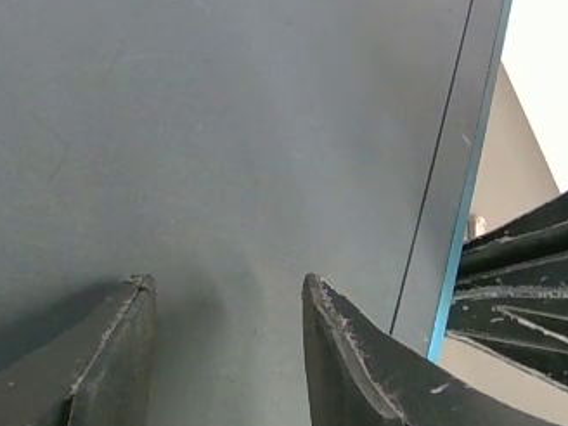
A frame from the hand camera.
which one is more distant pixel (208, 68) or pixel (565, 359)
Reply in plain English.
Comparing pixel (565, 359) and pixel (208, 68), the more distant object is pixel (565, 359).
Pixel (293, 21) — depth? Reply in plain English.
The estimated depth of pixel (293, 21) from the camera is 20.0 cm.
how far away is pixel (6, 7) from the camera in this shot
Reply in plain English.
The distance from the camera to pixel (6, 7) is 14.6 cm.
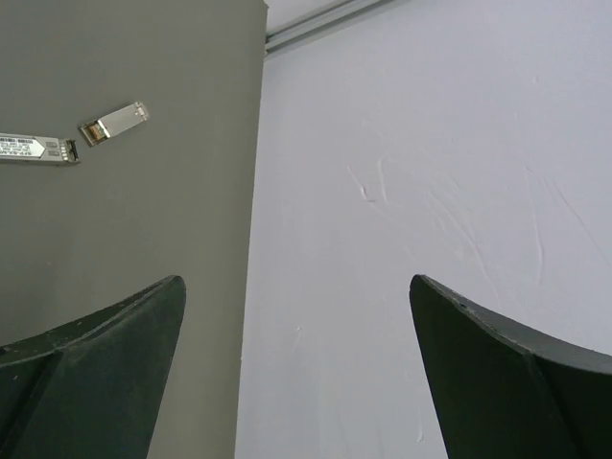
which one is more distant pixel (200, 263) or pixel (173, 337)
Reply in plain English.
Comparing pixel (173, 337) and pixel (200, 263), the more distant object is pixel (200, 263).
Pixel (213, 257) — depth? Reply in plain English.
The estimated depth of pixel (213, 257) from the camera is 33.2 cm.
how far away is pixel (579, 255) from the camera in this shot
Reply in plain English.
The distance from the camera to pixel (579, 255) is 30.8 cm.
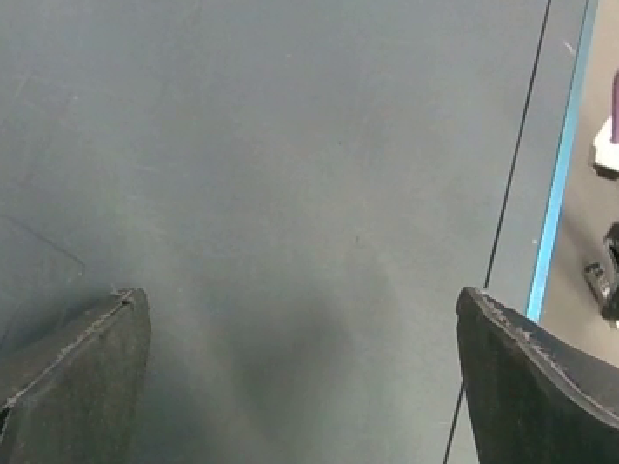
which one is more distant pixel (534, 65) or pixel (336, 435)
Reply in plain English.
Comparing pixel (336, 435) and pixel (534, 65), the more distant object is pixel (534, 65).
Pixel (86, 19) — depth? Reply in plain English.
The estimated depth of pixel (86, 19) from the camera is 16.3 cm.
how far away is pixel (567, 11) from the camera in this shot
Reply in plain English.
The distance from the camera to pixel (567, 11) is 23.3 cm.
